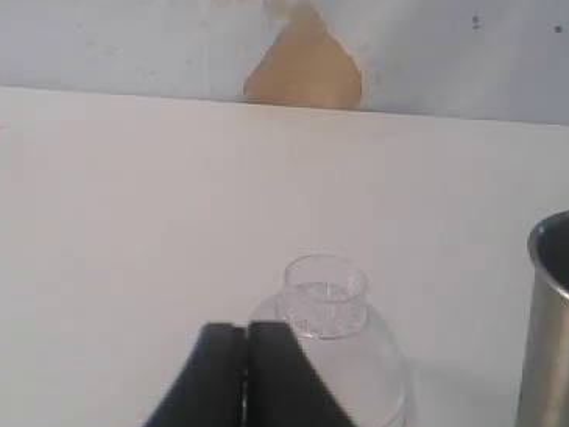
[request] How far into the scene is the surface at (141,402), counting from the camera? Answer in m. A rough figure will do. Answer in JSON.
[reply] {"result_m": 0.38}
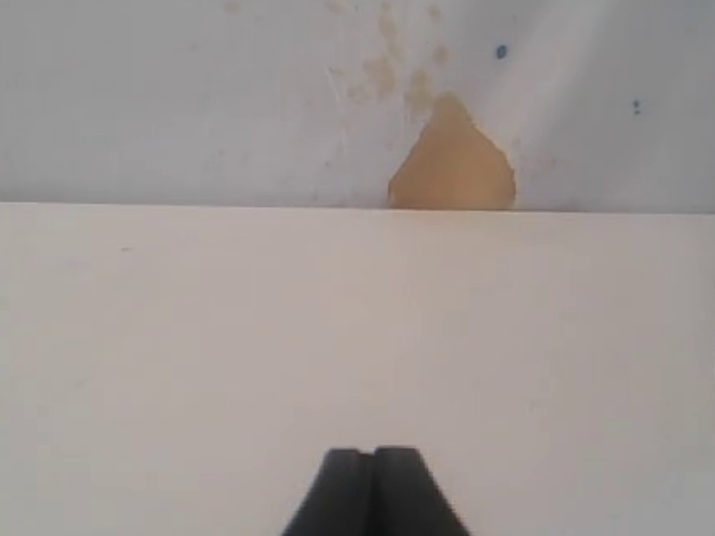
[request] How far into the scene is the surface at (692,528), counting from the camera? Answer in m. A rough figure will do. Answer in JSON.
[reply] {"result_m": 0.37}
